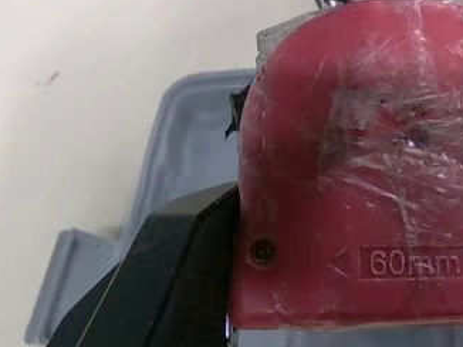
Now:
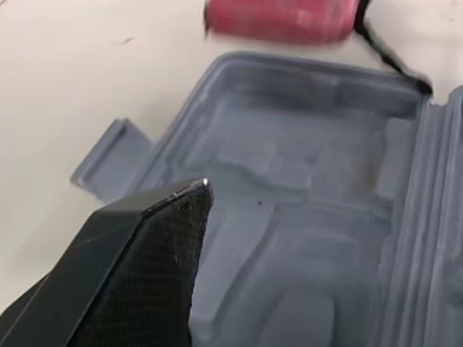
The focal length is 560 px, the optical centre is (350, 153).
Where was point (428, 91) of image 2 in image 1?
hidden
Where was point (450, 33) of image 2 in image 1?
out of view
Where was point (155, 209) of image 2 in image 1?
on the gripper
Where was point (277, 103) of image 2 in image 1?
hidden
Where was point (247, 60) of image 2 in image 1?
[203, 85]
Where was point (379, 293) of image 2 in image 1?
out of view
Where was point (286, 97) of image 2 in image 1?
hidden
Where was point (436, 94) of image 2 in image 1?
hidden
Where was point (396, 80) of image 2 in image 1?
hidden
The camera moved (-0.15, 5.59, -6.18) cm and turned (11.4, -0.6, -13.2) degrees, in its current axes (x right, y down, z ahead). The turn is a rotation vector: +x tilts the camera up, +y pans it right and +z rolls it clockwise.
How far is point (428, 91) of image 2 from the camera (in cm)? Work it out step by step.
In image 1: hidden, so can't triangulate
Depth by eye ≈ 29.1 cm
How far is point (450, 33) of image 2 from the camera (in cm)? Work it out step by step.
In image 1: out of view, so can't triangulate
Depth by eye ≈ 36.1 cm
